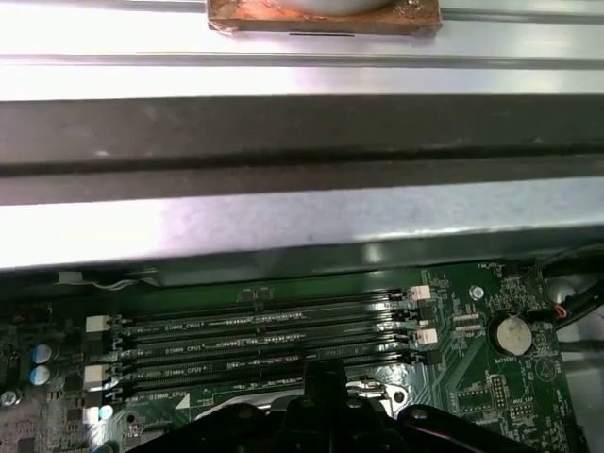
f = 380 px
Depth-wise, the spot at (287, 52) or the spot at (326, 332): which comes first?
A: the spot at (287, 52)
B: the spot at (326, 332)
Answer: B
What's the 3D distance the spot at (287, 52) to the spot at (326, 332)?
A: 0.038 m
B: 0.063 m
C: 0.105 m
D: 0.176 m
Answer: D
Q: distance between the spot at (499, 378) and the spot at (456, 83)?
A: 0.361 m
B: 0.186 m
Answer: B
